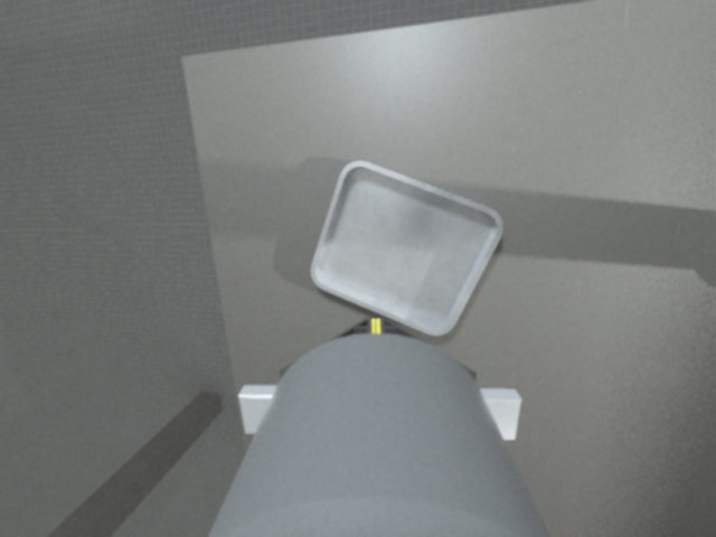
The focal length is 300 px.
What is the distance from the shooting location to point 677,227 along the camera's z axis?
28.5 centimetres

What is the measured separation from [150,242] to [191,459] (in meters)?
1.396

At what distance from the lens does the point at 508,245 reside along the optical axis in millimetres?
321

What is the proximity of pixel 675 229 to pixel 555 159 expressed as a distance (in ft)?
0.423

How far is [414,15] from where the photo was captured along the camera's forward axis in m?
1.051

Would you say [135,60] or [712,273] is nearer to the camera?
[712,273]

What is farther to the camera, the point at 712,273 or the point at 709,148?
the point at 712,273

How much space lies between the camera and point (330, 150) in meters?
0.333

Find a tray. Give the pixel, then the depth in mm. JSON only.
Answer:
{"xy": [403, 247], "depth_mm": 342}

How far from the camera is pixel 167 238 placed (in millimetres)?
1516

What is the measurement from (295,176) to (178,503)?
2.703 meters

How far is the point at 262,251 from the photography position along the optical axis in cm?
38.4

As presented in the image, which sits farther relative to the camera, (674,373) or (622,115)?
(674,373)

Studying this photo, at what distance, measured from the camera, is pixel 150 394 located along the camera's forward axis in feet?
6.059

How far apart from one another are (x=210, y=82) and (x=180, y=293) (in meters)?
1.504

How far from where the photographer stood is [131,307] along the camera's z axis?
1.689 metres

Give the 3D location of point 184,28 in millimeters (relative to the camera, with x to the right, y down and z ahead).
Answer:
(-701, -967, 1225)

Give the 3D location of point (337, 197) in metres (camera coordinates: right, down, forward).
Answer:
(-0.022, -0.075, 0.320)
